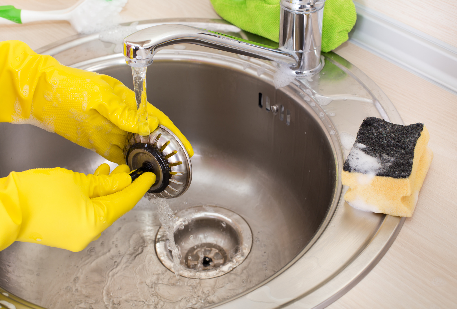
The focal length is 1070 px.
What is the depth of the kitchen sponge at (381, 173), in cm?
92.8
